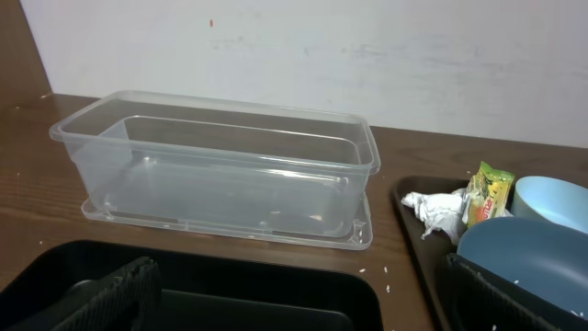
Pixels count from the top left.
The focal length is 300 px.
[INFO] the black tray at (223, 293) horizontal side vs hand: Left.
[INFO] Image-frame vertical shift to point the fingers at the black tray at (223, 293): Down.
